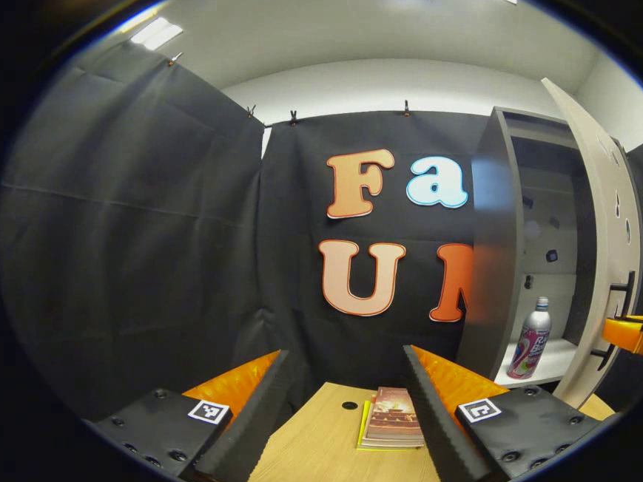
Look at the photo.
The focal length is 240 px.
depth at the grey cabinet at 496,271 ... 382 millimeters.
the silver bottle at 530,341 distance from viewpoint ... 242 millimeters.
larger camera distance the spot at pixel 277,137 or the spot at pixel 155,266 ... The spot at pixel 277,137.
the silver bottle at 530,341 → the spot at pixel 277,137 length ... 1142 millimeters.
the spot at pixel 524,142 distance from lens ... 313 millimeters.
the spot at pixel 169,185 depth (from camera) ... 538 millimeters.
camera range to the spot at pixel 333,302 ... 833 millimeters.
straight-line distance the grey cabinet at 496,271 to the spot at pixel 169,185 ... 828 millimeters.
